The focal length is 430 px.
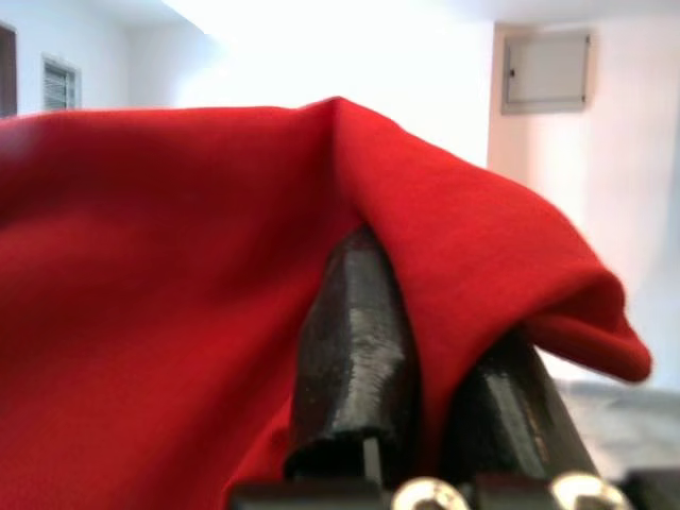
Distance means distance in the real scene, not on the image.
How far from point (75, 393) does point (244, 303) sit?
0.034m

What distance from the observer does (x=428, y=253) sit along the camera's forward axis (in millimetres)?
59

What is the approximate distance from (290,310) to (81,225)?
4.6cm

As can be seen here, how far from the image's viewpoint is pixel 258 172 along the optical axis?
3.42 inches

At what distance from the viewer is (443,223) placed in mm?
61

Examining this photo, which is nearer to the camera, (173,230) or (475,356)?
(475,356)

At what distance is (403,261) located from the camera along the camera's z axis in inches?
2.38

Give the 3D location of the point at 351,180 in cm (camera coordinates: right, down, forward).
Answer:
(0.2, -1.3, 8.1)

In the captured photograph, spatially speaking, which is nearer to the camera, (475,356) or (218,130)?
(475,356)

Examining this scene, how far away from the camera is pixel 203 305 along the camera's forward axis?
8.8 cm

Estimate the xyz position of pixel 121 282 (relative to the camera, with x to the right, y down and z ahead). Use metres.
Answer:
(-0.045, 0.007, 0.088)

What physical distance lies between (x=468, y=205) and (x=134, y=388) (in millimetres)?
67

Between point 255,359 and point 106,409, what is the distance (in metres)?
0.027

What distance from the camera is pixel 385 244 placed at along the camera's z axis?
6.6 centimetres

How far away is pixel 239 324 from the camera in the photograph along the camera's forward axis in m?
0.086

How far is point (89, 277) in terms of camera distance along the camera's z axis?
88 mm

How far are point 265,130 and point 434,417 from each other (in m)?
0.061

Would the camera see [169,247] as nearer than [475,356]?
No

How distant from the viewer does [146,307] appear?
0.288ft

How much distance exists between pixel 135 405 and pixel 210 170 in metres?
0.046

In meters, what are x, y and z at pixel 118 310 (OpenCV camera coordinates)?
(-0.045, 0.012, 0.088)
